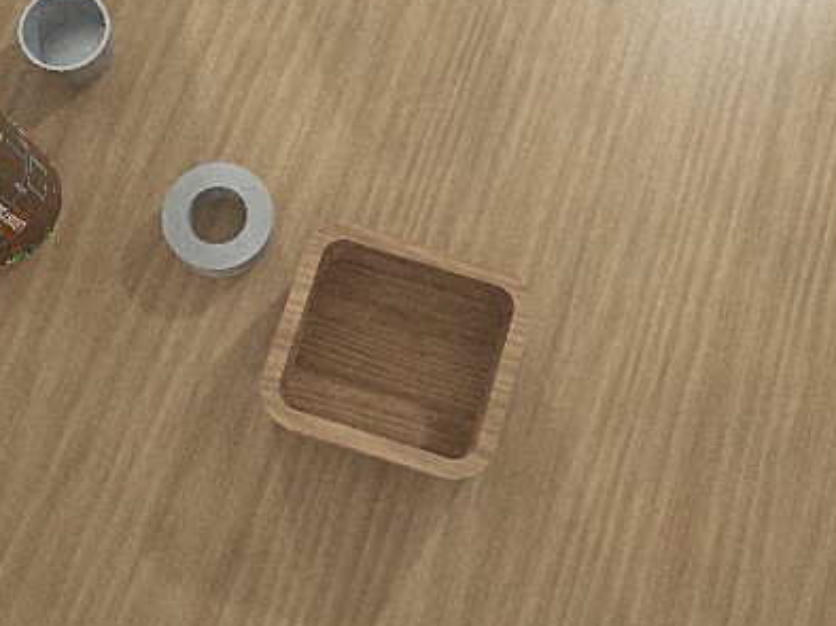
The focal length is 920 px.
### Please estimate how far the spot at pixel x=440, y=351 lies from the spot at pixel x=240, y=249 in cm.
approx. 11.8 cm

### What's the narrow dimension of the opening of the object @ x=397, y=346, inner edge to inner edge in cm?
approx. 8.7 cm

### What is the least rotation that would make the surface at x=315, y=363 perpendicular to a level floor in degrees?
approx. 90°

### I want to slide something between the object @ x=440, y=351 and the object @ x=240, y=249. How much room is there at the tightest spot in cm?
approx. 2.5 cm

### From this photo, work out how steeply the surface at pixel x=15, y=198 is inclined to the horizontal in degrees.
approx. 90°

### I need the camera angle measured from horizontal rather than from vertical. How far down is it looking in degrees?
approx. 79°

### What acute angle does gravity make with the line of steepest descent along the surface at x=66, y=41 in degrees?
approx. 90°

